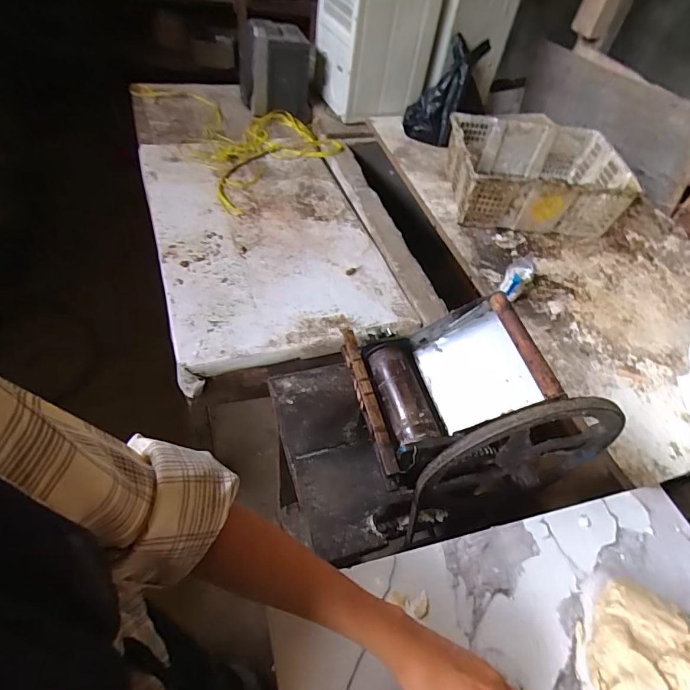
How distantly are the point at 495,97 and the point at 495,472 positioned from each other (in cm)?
188.6

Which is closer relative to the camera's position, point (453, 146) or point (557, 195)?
point (557, 195)

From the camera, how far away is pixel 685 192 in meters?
1.37

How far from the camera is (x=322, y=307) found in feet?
3.40

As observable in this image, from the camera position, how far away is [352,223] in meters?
1.26

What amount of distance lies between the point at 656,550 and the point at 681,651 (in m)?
0.14

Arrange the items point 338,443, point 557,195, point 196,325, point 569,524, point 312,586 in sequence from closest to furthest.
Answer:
point 312,586 < point 569,524 < point 338,443 < point 196,325 < point 557,195

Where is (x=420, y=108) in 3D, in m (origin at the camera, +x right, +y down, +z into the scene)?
(0.252, -0.791, 1.496)

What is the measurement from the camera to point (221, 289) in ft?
3.41

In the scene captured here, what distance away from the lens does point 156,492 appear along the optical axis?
0.31 meters

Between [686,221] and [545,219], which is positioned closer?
[545,219]

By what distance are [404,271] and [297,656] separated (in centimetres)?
89.7

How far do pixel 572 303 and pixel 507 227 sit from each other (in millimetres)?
301

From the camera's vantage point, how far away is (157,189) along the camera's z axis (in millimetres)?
1257

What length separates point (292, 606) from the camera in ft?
1.21

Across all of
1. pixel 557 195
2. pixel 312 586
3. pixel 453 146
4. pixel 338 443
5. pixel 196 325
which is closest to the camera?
pixel 312 586

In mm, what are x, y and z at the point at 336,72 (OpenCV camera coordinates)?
(-30, -943, 1549)

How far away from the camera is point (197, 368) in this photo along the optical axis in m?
0.90

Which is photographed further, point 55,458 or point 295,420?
point 295,420

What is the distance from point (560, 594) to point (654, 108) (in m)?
1.56

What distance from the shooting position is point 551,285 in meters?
1.13

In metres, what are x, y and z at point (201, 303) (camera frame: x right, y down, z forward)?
(-0.319, -0.091, 0.997)

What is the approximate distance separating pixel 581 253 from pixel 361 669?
1186 millimetres
